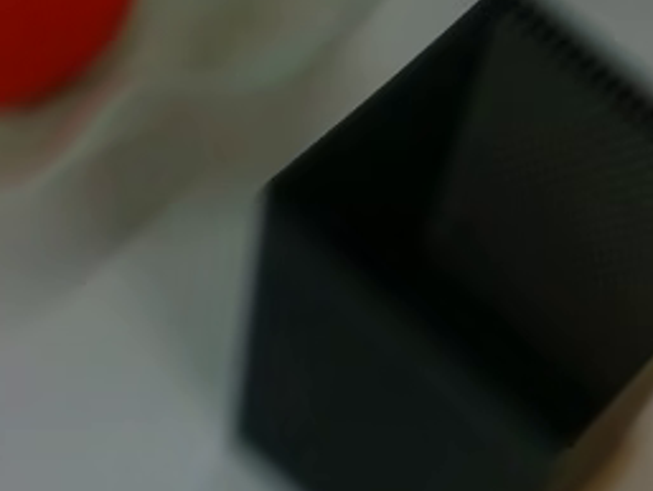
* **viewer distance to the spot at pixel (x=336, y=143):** 11.0 inches
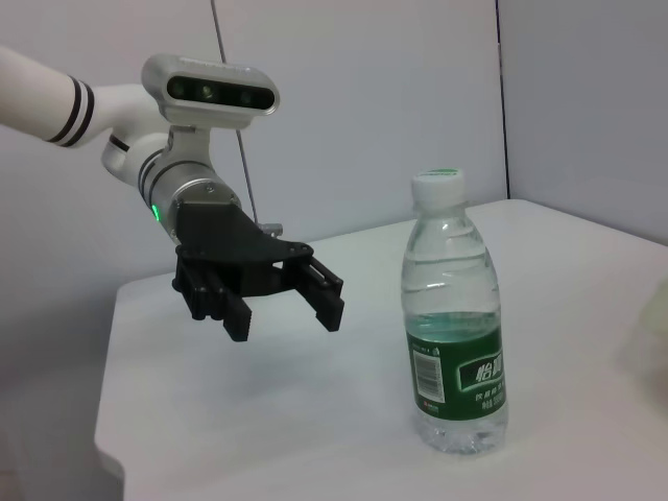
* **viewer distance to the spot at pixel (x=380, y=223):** 37.4 inches
